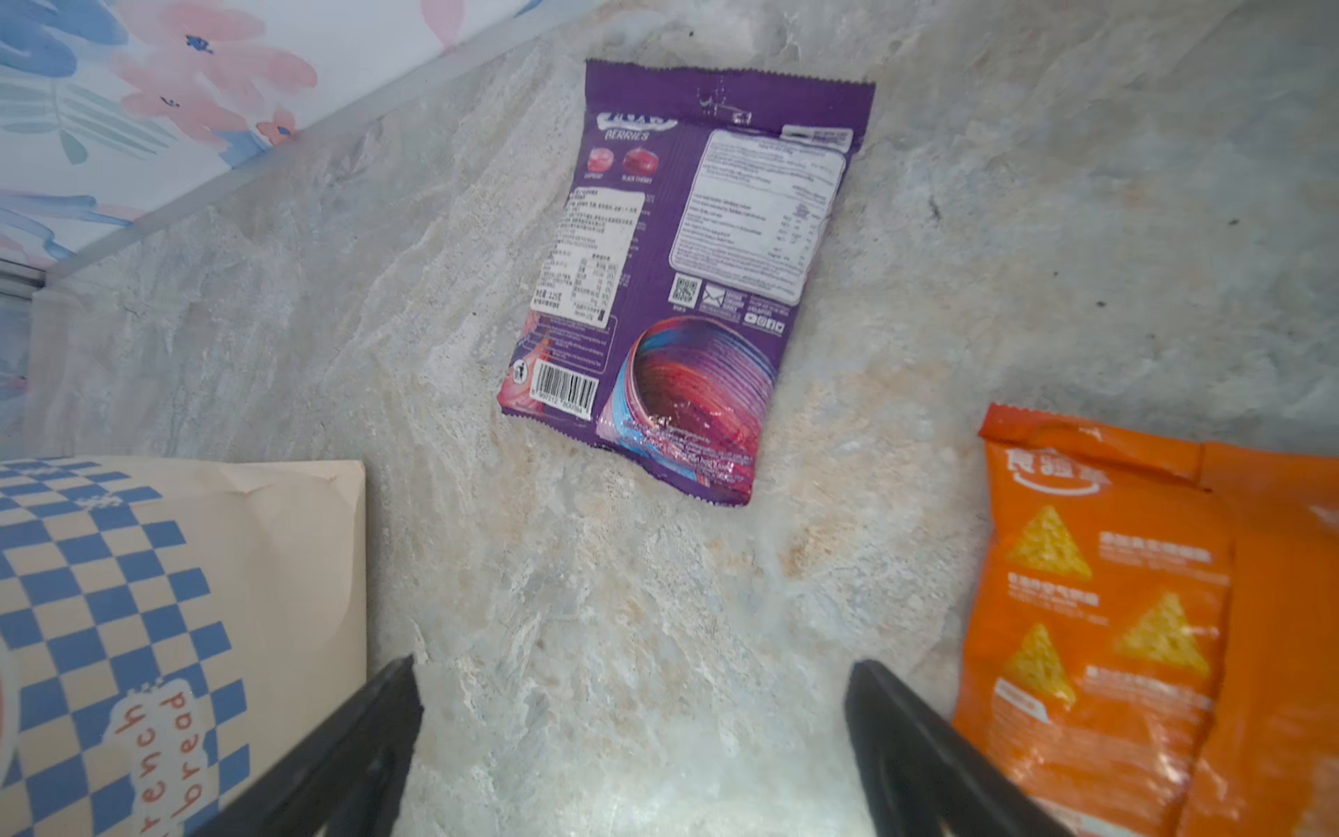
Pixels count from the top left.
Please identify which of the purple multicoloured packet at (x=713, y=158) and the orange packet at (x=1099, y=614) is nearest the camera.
the orange packet
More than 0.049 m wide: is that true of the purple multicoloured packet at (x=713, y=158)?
yep
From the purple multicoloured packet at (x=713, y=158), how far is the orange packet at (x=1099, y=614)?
Roughly 20.1 cm in a straight line.
